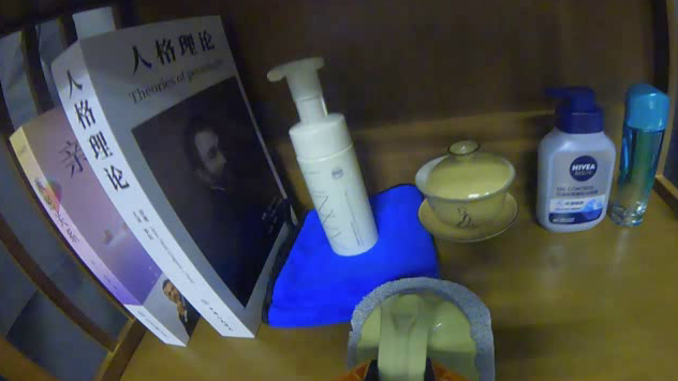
Which is further off, the wooden worktop @ (625, 340) or the slim blue bottle @ (640, 155)?
=> the slim blue bottle
What distance separates the blue cloth @ (340, 278) from the camera?
=> 25.4 centimetres
Need depth of the white pump bottle @ (332, 170) from the camera.
=> 25.0 centimetres
